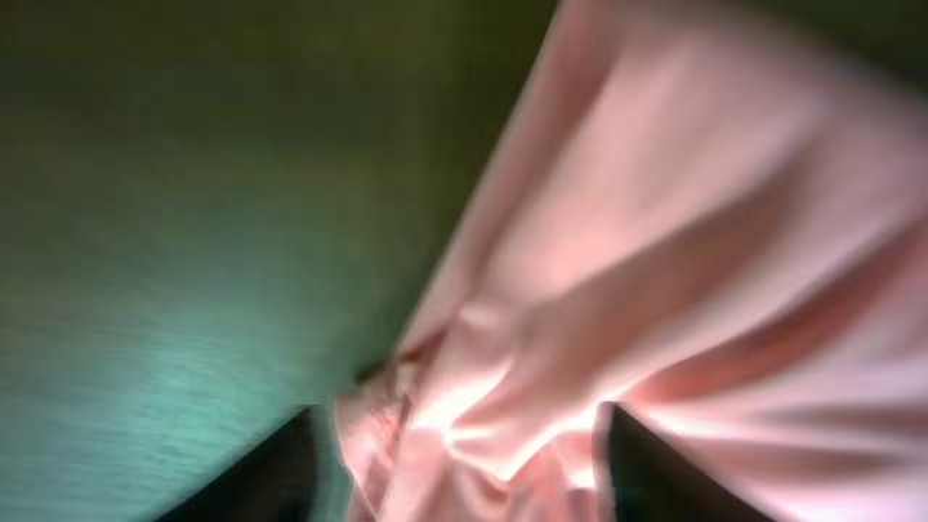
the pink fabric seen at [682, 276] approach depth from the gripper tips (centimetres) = 4.6
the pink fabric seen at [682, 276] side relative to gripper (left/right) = right
